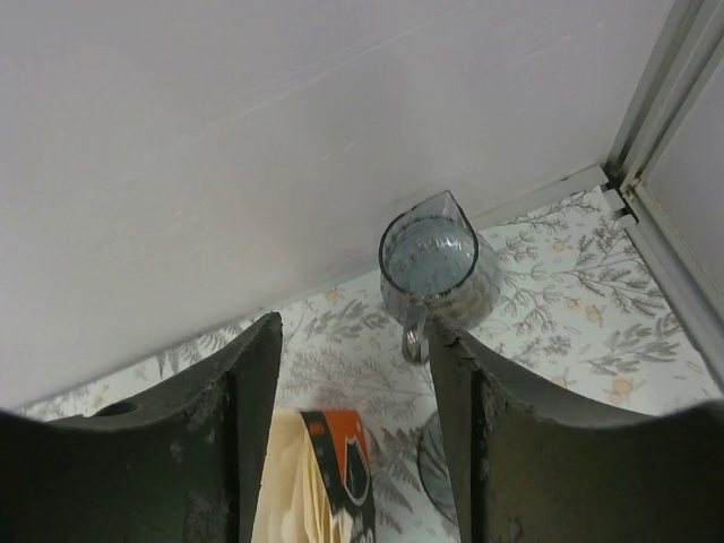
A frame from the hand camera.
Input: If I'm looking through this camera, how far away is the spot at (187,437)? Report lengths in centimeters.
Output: About 6.9 centimeters.
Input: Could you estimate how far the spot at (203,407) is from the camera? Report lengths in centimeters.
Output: About 7.7 centimeters.
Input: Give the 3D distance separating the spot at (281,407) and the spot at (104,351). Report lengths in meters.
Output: About 0.200 meters.
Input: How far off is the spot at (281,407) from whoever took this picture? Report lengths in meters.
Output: About 0.435 meters.
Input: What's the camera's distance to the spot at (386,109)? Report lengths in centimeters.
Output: About 27.5 centimeters.
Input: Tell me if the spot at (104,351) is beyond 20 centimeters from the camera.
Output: Yes.
